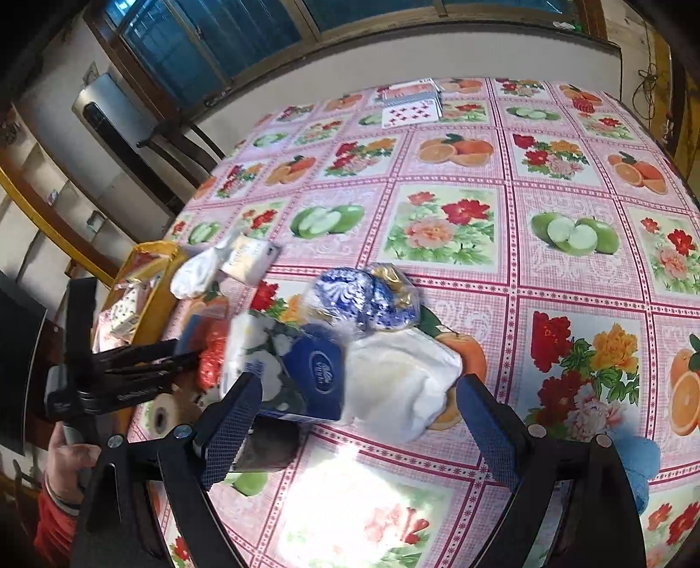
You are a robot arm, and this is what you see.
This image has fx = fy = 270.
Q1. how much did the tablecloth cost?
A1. can't tell from a photo

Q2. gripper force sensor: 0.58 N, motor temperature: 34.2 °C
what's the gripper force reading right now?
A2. 0.58 N

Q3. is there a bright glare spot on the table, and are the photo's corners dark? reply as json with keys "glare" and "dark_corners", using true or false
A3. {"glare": true, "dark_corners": true}

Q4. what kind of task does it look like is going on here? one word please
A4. tidying

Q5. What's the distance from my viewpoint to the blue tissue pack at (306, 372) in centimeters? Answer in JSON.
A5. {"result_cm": 15.1}

